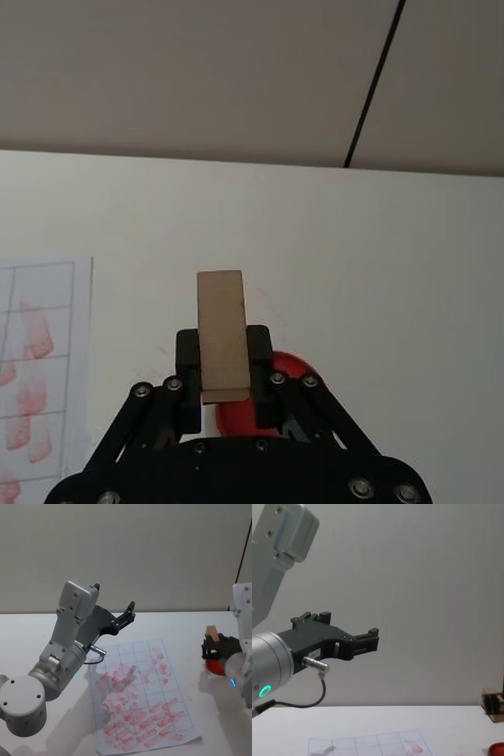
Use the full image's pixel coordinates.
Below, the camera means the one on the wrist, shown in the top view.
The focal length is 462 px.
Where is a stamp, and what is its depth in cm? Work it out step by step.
Position in the image: (221, 334)
Opposite edges: (219, 271), (226, 401)
Size in the image = √((226 − 219)² + (401 − 271)²) = 130 px
Real size ≈ 4.9 cm
Depth = focal length × real size ÷ size in the image = 462 × 4.9 ÷ 130 = 17.4 cm
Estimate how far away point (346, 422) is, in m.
0.133
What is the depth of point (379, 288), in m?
0.322
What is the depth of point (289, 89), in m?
0.344
